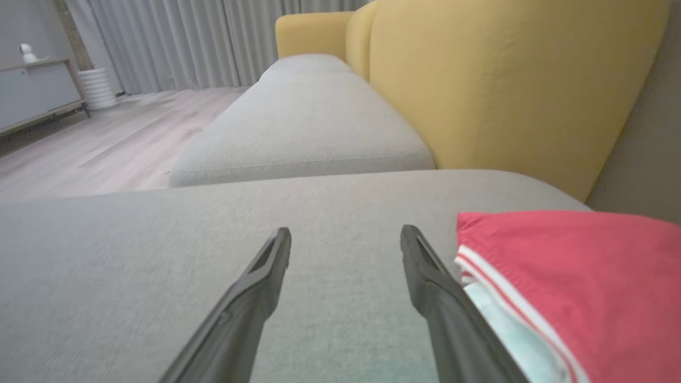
Question: nearer the camera? the surface at (x=560, y=270) or the surface at (x=503, y=102)
Answer: surface at (x=560, y=270)

Question: how far is the surface at (x=164, y=307) from the surface at (x=560, y=270) in real life
(Unit: centimetres)
Answer: 25.9

Question: What is the distance between the camera and the surface at (x=164, y=307)? (Unit: centimetres)
Answer: 18.9

Question: Who's farther from the camera here, the surface at (x=643, y=254) or the surface at (x=636, y=340)?
Answer: surface at (x=643, y=254)

Question: Tell me how far into the scene the surface at (x=196, y=7) sits, measured from the camera. (Unit: centimetres)
Answer: 298.7

